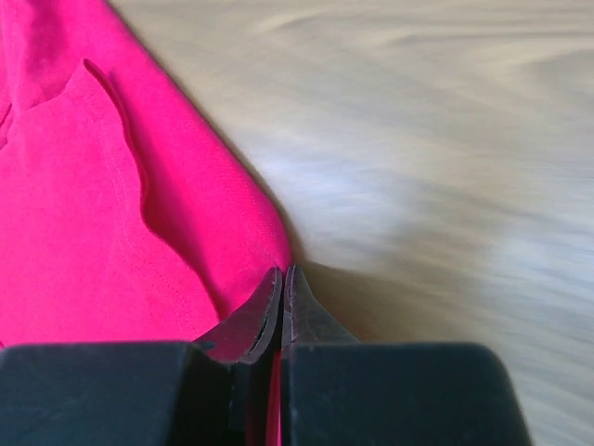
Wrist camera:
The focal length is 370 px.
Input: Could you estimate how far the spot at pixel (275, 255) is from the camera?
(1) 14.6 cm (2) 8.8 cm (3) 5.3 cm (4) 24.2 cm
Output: (1)
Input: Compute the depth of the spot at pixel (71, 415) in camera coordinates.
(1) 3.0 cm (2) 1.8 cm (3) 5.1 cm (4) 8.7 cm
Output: (1)
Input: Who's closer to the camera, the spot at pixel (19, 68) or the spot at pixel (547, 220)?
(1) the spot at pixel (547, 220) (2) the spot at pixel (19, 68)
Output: (1)
